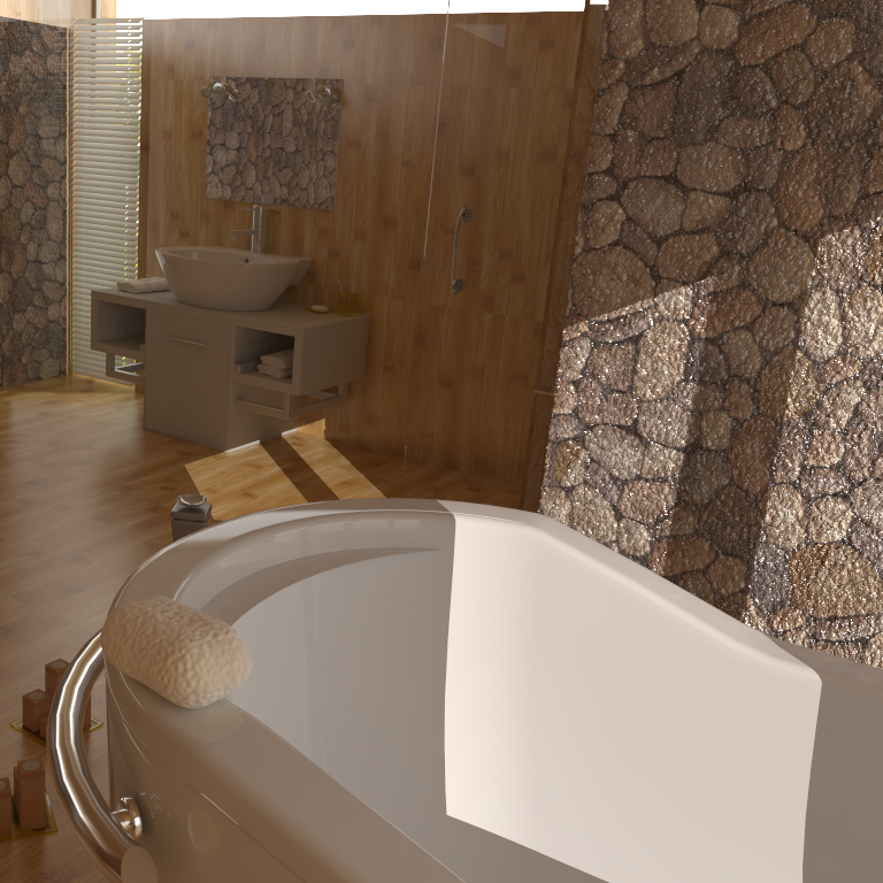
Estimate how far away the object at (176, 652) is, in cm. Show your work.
Opposite edges: (113, 610), (240, 686)
Physical span ≈ 15.1 cm
Apparent span = √((240 - 113)² + (686 - 610)²) = 148 px
Focal length ≈ 1020 px
Distance from the camera = focal length · physical span / apparent span = 1020 · 15.1 / 148 = 104.1 cm
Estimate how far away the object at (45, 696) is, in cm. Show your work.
Opposite edges: (48, 662), (93, 731)
Physical span ≈ 17.6 cm
Apparent span = √((93 - 48)² + (731 - 662)²) = 82 px
Distance from the camera = focal length · physical span / apparent span = 1020 · 17.6 / 82 = 218.9 cm
